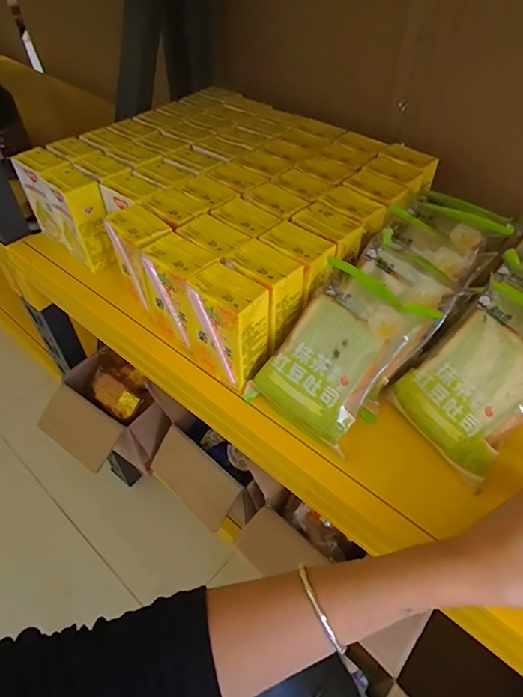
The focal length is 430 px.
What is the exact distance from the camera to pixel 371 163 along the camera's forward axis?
0.514m

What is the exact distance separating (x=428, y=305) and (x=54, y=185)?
0.422 m

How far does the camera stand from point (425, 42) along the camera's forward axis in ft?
1.699

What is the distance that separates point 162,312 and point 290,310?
0.133 m

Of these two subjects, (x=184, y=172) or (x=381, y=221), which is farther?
(x=184, y=172)

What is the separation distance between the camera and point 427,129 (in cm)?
58.8

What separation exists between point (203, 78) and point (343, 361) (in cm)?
59.8

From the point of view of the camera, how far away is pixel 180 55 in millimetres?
661

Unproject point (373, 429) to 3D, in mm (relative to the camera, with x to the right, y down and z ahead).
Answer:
(102, 74, 392)

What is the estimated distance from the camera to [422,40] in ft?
1.695

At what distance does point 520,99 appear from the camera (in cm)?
53.0

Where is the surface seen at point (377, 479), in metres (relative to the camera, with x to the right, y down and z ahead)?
(0.101, 0.114, 0.376)

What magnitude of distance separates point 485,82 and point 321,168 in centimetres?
24.3

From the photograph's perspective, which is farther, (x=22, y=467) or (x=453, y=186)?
(x=22, y=467)

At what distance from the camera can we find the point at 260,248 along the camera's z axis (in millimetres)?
401

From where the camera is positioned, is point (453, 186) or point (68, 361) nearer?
point (453, 186)

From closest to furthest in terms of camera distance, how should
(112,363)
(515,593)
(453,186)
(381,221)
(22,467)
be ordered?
(515,593), (381,221), (453,186), (112,363), (22,467)

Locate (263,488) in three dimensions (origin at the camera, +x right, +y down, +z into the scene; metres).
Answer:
(0.003, 0.179, 0.552)

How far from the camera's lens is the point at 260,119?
1.958 ft

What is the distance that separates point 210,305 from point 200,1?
0.541 meters

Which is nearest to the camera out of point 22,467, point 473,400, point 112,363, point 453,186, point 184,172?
point 473,400

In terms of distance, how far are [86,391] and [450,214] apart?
57.7 centimetres

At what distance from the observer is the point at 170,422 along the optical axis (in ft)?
2.102
